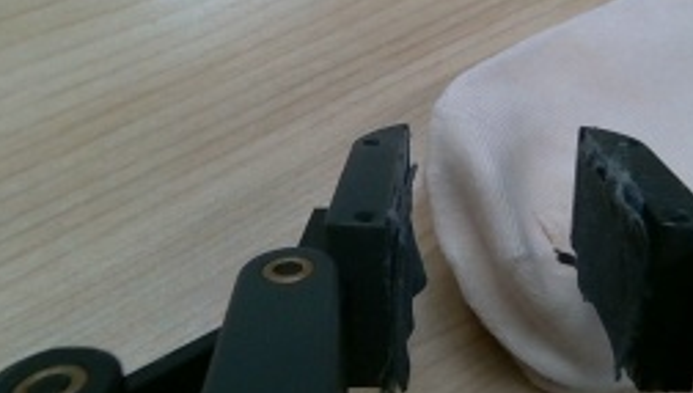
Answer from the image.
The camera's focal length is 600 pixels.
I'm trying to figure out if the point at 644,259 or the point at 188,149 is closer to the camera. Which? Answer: point at 644,259
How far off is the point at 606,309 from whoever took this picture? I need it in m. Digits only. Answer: 0.084
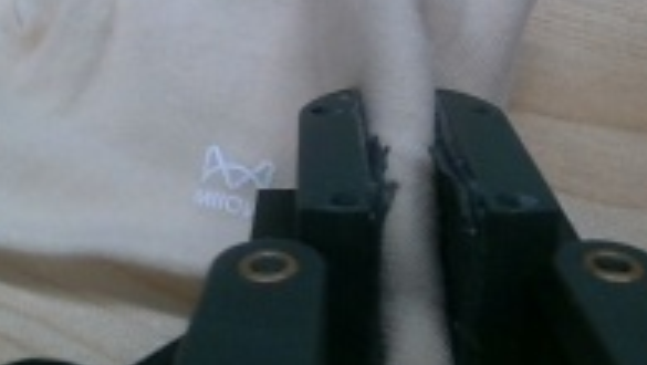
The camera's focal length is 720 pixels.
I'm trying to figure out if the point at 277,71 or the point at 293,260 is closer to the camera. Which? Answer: point at 293,260
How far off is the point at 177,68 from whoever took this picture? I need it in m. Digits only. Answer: 0.103
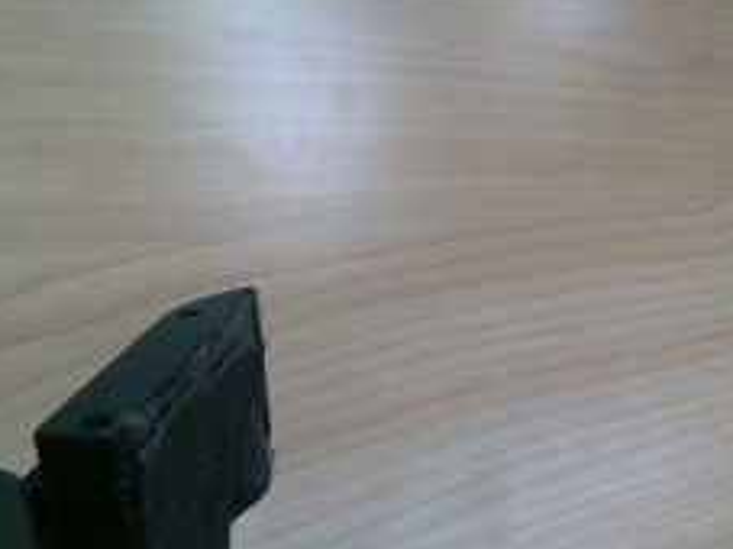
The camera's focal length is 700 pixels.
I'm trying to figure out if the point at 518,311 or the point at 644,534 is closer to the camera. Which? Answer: point at 644,534
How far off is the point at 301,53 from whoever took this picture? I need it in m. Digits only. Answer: 0.243
